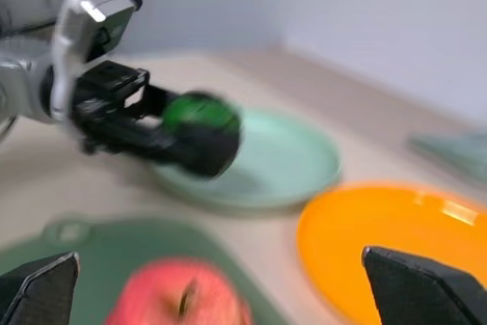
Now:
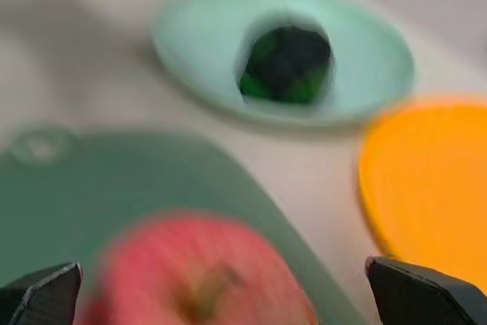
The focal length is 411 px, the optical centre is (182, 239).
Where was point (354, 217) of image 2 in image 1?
[298, 269]
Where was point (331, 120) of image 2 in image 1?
[279, 203]
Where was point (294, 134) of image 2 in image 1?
[252, 215]
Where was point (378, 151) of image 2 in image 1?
[314, 222]
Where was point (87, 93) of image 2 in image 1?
[98, 195]
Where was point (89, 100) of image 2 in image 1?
[100, 199]
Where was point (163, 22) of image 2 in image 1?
hidden
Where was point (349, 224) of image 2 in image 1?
[294, 274]
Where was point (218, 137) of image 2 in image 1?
[196, 220]
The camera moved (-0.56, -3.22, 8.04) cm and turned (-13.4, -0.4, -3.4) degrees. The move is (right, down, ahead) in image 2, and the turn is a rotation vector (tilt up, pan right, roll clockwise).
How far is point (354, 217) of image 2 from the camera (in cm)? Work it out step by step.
In image 1: (298, 269)
Lens distortion: small
Without the rotation = (298, 269) rotated by (13.4, 0.4, 3.4) degrees = (303, 179)
Parallax in x = 303 − 354 = -51 px
Pixels from centre = 303 − 182 = 121 px
Depth = (focal length × move right − pixels from centre × move ahead) ÷ parallax = (411 × (-0.56) − 121 × 8.04) ÷ (-51) = (-230.16 − 972.84) ÷ (-51) = -1203 ÷ (-51) = 23.6 cm
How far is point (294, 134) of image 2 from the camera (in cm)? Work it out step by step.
In image 1: (252, 215)
Lens distortion: small
Without the rotation = (252, 215) rotated by (13.4, 0.4, 3.4) degrees = (262, 120)
Parallax in x = 262 − 294 = -32 px
Pixels from centre = 262 − 182 = 80 px
Depth = (focal length × move right − pixels from centre × move ahead) ÷ parallax = (411 × (-0.56) − 80 × 8.04) ÷ (-32) = (-230.16 − 643.2) ÷ (-32) = -873.36 ÷ (-32) = 27.3 cm
